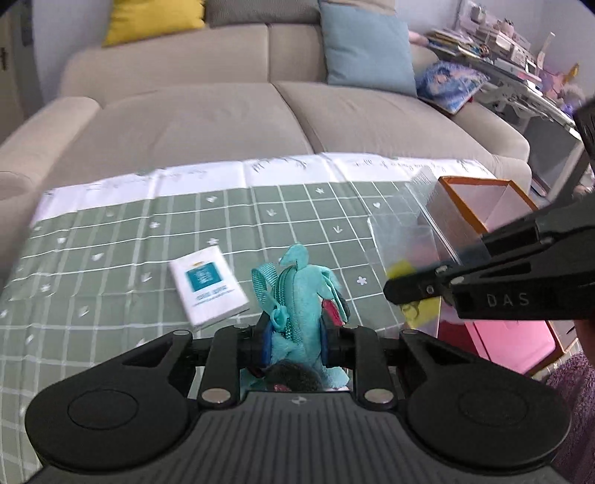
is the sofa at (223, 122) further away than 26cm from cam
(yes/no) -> Yes
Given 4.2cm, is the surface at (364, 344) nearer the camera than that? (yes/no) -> No
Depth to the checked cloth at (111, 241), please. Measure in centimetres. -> 35.4cm, roughly.
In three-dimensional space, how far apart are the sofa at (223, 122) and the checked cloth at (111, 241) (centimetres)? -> I'd say 42.5cm.
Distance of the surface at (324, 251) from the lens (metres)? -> Estimated at 0.383m.
